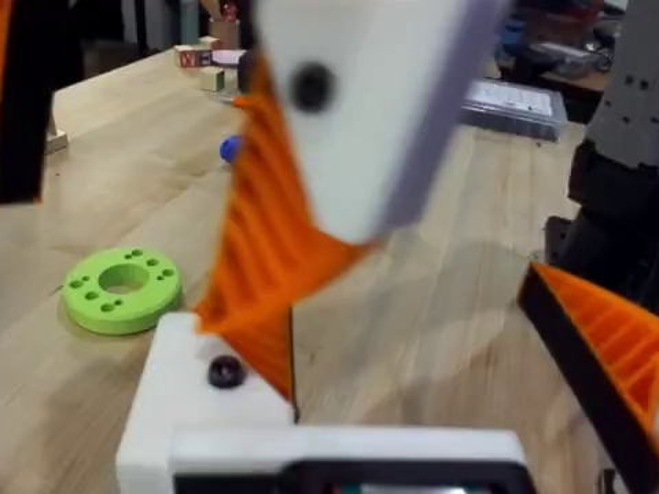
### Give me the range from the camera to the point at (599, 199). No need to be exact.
approx. 43 cm

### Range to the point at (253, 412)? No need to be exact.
approx. 10 cm

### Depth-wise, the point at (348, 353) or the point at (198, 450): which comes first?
the point at (198, 450)

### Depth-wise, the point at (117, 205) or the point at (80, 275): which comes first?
the point at (80, 275)

